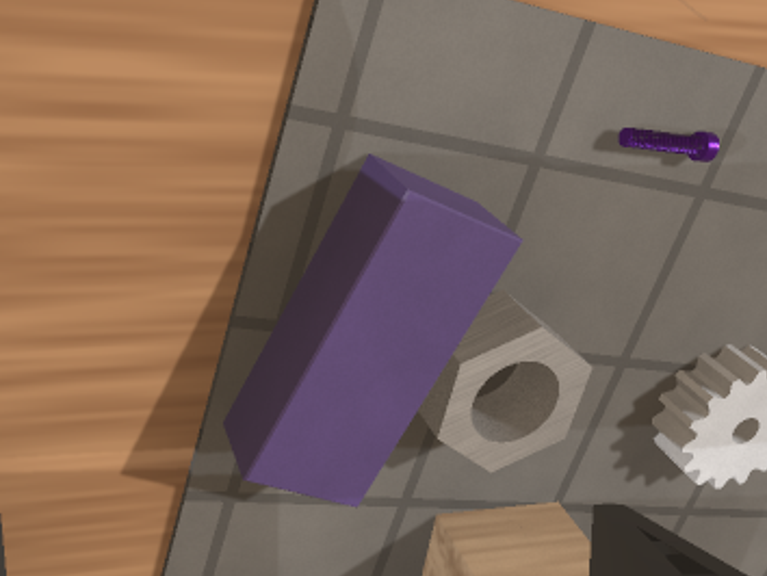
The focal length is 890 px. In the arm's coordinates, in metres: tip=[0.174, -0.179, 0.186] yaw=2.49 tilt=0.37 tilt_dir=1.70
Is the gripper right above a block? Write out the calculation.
Block: at (367, 334)
Where the gripper would land: (167, 218)
Gap right in the image ~ 0.039 m
Gap up in the image ~ -0.022 m
Image right, in the arm's axes = (cos(yaw), sin(yaw)) = (cos(2.49), sin(2.49)) = (-0.795, 0.606)
Image up, in the arm's axes = (-sin(yaw), cos(yaw)) = (-0.606, -0.795)
Move = gap right * image right + gap up * image up = 0.039 * (-0.795, 0.606) + (-0.022) * (-0.606, -0.795) = (-0.018, 0.041) m
Goal = tip + move = (0.174, -0.179) + (-0.018, 0.041) = (0.156, -0.138) m
Length of the move = sqrt((-0.018)**2 + 0.041**2) = 0.045 m
Lined up (within 0.02 m)? 0.045 >= 0.02, so no
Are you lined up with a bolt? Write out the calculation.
Bolt: at (672, 141)
Where the gripper would land: (167, 218)
Gap right in the image ~ 0.127 m
Gap up in the image ~ 0.007 m
Image right, in the arm's axes = (cos(yaw), sin(yaw)) = (cos(2.49), sin(2.49)) = (-0.795, 0.606)
Image up, in the arm's axes = (-sin(yaw), cos(yaw)) = (-0.606, -0.795)
Move = gap right * image right + gap up * image up = 0.127 * (-0.795, 0.606) + 0.007 * (-0.606, -0.795) = (-0.105, 0.071) m
Goal = tip + move = (0.174, -0.179) + (-0.105, 0.071) = (0.069, -0.108) m
Length of the move = sqrt((-0.105)**2 + 0.071**2) = 0.127 m
Lined up (within 0.02 m)? 0.127 >= 0.02, so no
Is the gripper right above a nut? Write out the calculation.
Nut: at (518, 401)
Where the gripper would land: (167, 218)
Gap right in the image ~ 0.089 m
Gap up in the image ~ -0.061 m
Image right, in the arm's axes = (cos(yaw), sin(yaw)) = (cos(2.49), sin(2.49)) = (-0.795, 0.606)
Image up, in the arm's axes = (-sin(yaw), cos(yaw)) = (-0.606, -0.795)
Move = gap right * image right + gap up * image up = 0.089 * (-0.795, 0.606) + (-0.061) * (-0.606, -0.795) = (-0.034, 0.102) m
Goal = tip + move = (0.174, -0.179) + (-0.034, 0.102) = (0.140, -0.077) m
Length of the move = sqrt((-0.034)**2 + 0.102**2) = 0.108 m
Lined up (within 0.02 m)? 0.108 >= 0.02, so no
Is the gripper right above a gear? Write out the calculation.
Gear: at (729, 416)
Where the gripper would land: (167, 218)
Gap right in the image ~ 0.156 m
Gap up in the image ~ -0.078 m
Image right, in the arm's axes = (cos(yaw), sin(yaw)) = (cos(2.49), sin(2.49)) = (-0.795, 0.606)
Image up, in the arm's axes = (-sin(yaw), cos(yaw)) = (-0.606, -0.795)
Move = gap right * image right + gap up * image up = 0.156 * (-0.795, 0.606) + (-0.078) * (-0.606, -0.795) = (-0.077, 0.157) m
Goal = tip + move = (0.174, -0.179) + (-0.077, 0.157) = (0.097, -0.022) m
Length of the move = sqrt((-0.077)**2 + 0.157**2) = 0.175 m
Lined up (within 0.02 m)? 0.175 >= 0.02, so no
